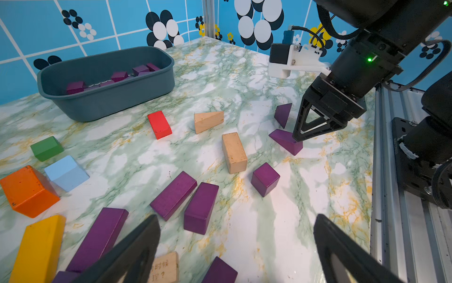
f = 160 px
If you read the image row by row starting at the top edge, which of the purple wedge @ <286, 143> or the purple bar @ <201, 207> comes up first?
The purple wedge
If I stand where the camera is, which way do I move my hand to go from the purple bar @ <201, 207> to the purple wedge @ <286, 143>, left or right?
Right
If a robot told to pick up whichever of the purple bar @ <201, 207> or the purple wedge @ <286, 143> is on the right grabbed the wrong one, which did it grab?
The purple bar
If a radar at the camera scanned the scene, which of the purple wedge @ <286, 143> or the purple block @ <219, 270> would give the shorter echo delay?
The purple block
